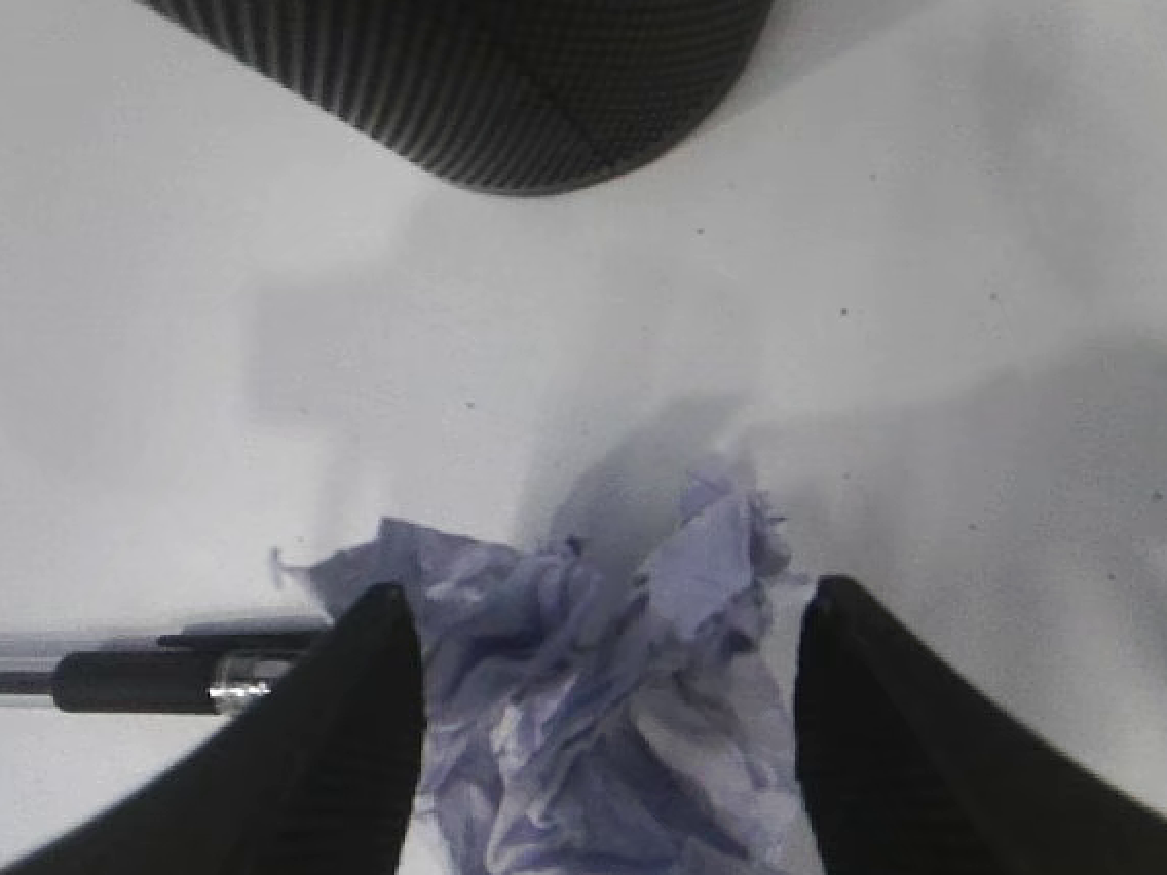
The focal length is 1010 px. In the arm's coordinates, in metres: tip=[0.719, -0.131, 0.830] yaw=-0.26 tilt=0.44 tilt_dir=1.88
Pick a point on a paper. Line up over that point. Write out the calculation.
Paper: pixel (607, 769)
Where the gripper would land: (657, 541)
Error right in the picture ≈ -0.002 m
Error up in the picture ≈ -0.026 m
Picture right, in the arm's axes = (cos(yaw), sin(yaw)) = (cos(-0.26), sin(-0.26)) = (0.966, -0.257)
Picture up, in the arm's axes = (-sin(yaw), cos(yaw)) = (0.257, 0.966)
Move = error right × picture right + error up × picture up = -0.002 × (0.966, -0.257) + (-0.026) × (0.257, 0.966) = (-0.009, -0.025) m
Target = tip + move = (0.719, -0.131) + (-0.009, -0.025) = (0.710, -0.156) m
Length of the move = √((-0.009)² + (-0.025)²) = 0.027 m
Already lined up (within 0.02 m)? 0.027 ≥ 0.02, so no
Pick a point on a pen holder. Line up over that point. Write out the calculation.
Pen holder: pixel (465, 50)
Where the gripper would land: (657, 541)
Error right in the picture ≈ -0.010 m
Error up in the picture ≈ 0.062 m
Picture right, in the arm's axes = (cos(yaw), sin(yaw)) = (cos(-0.26), sin(-0.26)) = (0.966, -0.257)
Picture up, in the arm's axes = (-sin(yaw), cos(yaw)) = (0.257, 0.966)
Move = error right × picture right + error up × picture up = -0.010 × (0.966, -0.257) + 0.062 × (0.257, 0.966) = (0.006, 0.062) m
Target = tip + move = (0.719, -0.131) + (0.006, 0.062) = (0.725, -0.069) m
Length of the move = √(0.006² + 0.062²) = 0.062 m
Already lined up (within 0.02 m)? 0.062 ≥ 0.02, so no
